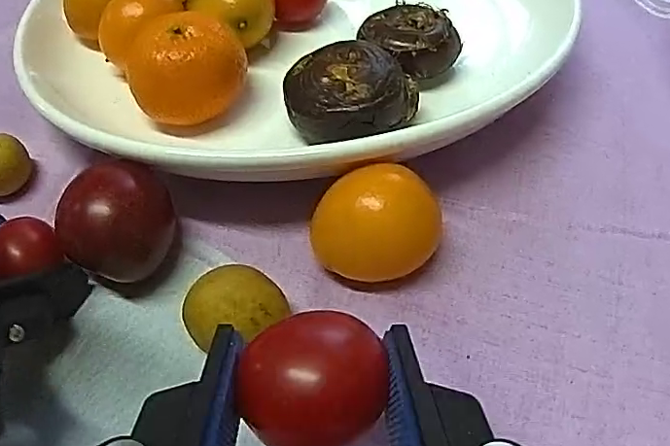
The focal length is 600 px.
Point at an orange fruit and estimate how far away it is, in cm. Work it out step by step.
Pixel: (377, 220)
Opposite edges: (311, 223), (441, 223)
Apparent span = 441 - 311 = 130 px
Actual span ≈ 3.8 cm
Distance from the camera = focal length · actual span / apparent span = 600 · 3.8 / 130 = 17.5 cm
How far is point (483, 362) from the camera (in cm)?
16.2
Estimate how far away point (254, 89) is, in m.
0.241
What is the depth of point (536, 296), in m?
0.175
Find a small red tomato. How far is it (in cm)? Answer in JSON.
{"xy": [312, 378], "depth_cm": 10.2}
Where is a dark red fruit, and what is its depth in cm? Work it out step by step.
Pixel: (118, 220)
Opposite edges: (90, 271), (143, 166)
Apparent span = √((143 - 90)² + (271 - 166)²) = 118 px
Actual span ≈ 3.6 cm
Distance from the camera = focal length · actual span / apparent span = 600 · 3.6 / 118 = 18.3 cm
